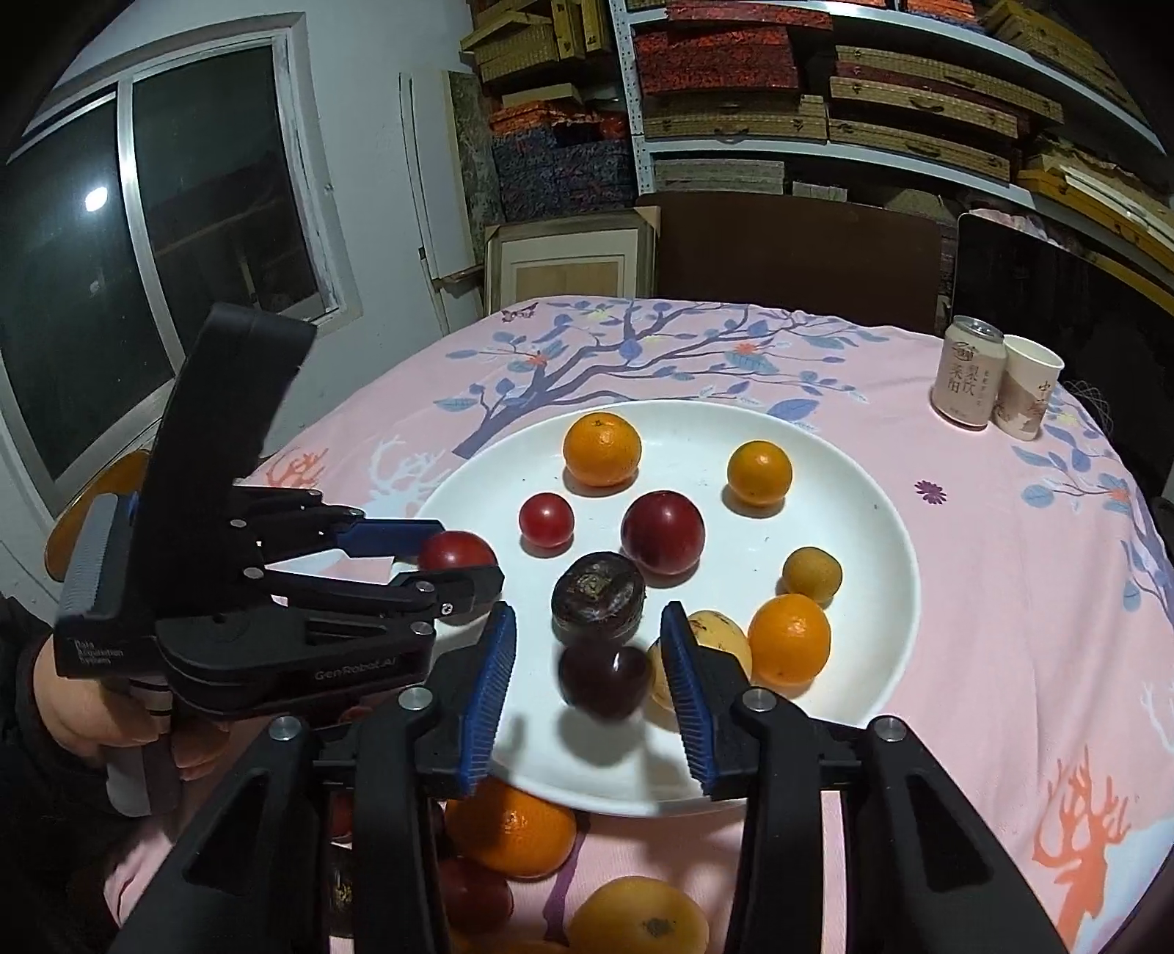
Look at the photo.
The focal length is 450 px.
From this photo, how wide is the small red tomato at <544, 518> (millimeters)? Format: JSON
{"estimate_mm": 29}
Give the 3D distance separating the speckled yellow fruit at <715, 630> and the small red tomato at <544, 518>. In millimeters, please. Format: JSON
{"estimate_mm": 113}
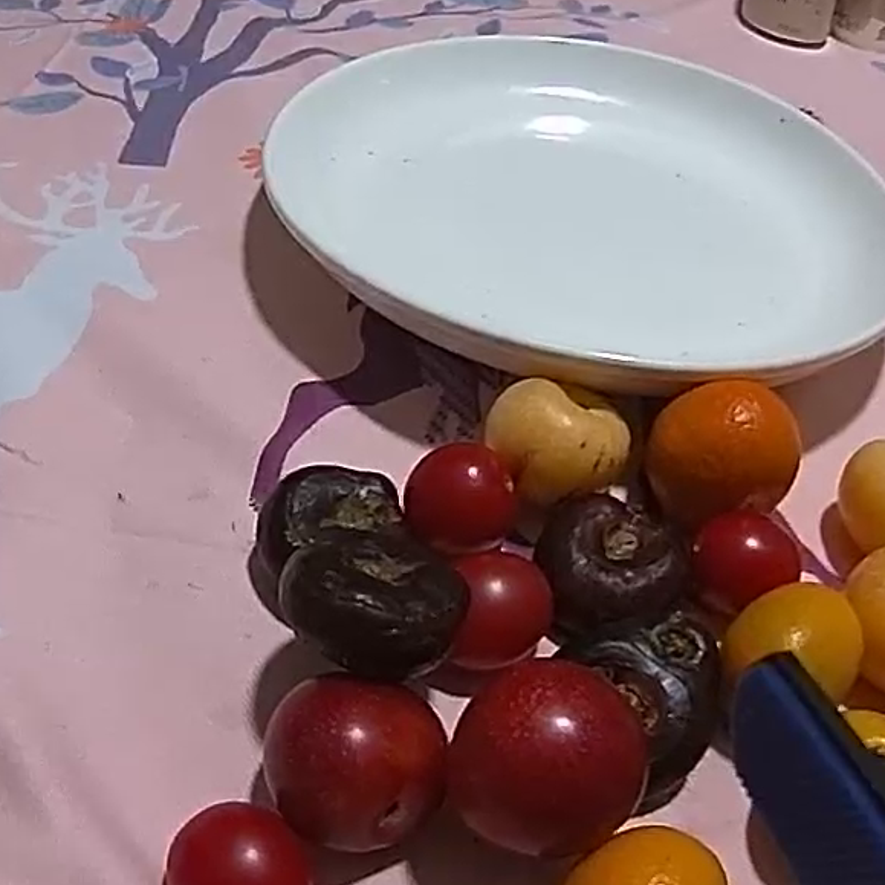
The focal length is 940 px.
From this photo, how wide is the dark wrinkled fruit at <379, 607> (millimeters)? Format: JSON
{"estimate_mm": 38}
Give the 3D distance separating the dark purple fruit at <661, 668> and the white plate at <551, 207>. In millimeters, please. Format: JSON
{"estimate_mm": 221}
